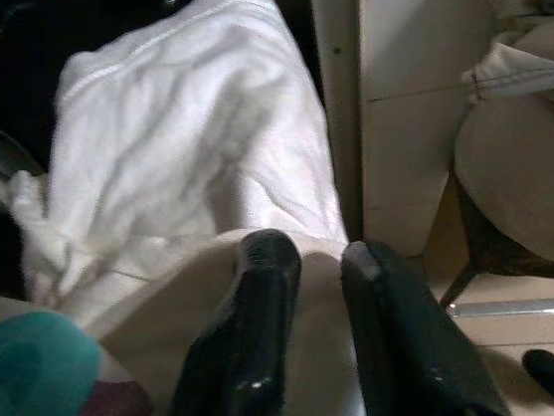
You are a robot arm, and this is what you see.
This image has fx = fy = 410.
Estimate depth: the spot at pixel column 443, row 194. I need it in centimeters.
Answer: 73cm
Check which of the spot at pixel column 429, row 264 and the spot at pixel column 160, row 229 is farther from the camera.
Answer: The spot at pixel column 429, row 264
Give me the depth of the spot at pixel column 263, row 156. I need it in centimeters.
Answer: 14cm
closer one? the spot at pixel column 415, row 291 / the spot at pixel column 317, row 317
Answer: The spot at pixel column 415, row 291
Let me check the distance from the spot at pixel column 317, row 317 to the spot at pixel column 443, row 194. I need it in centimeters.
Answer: 69cm
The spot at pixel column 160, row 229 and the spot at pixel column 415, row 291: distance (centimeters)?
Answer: 9cm
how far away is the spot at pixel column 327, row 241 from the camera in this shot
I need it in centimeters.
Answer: 14cm
